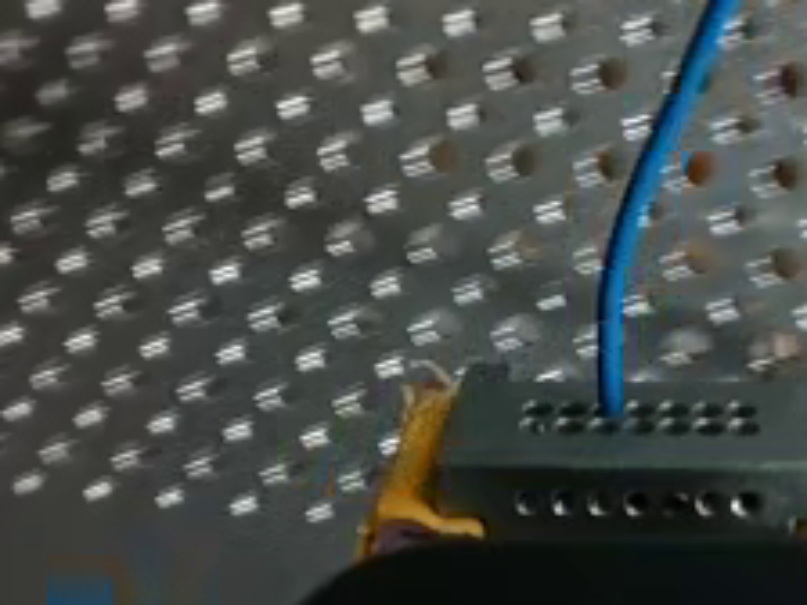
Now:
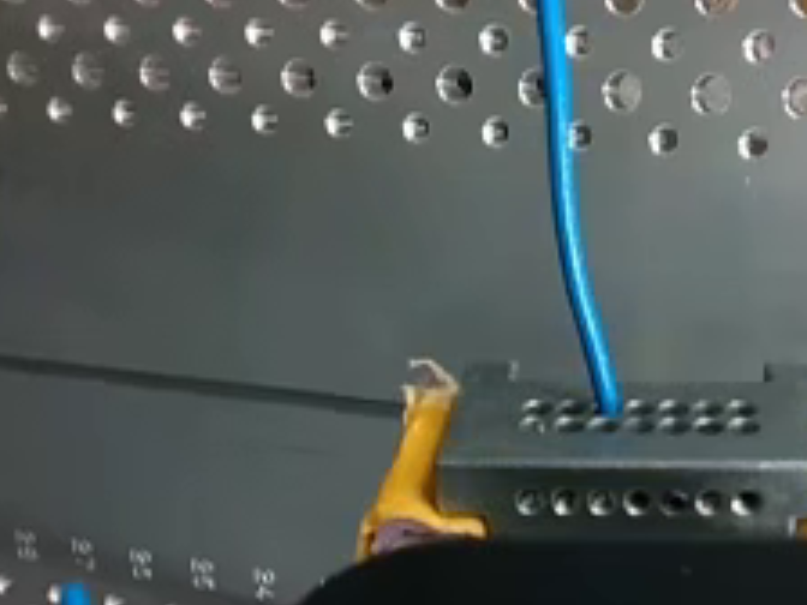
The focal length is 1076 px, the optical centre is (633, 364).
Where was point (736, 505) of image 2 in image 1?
moved
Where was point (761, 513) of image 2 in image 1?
moved
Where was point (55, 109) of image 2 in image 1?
out of view
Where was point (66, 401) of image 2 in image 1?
out of view
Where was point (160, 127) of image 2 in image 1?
out of view
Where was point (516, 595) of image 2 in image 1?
on the gripper
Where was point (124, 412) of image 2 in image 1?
out of view
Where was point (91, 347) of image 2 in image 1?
out of view
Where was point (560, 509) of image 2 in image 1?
moved
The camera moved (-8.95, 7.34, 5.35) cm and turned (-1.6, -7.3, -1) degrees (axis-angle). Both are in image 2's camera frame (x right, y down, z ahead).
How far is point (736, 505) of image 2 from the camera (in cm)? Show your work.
Match in image 1: it moved, so can't triangulate
Depth ≈ 11.5 cm
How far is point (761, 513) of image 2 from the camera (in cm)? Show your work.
Match in image 1: it moved, so can't triangulate
Depth ≈ 11.5 cm
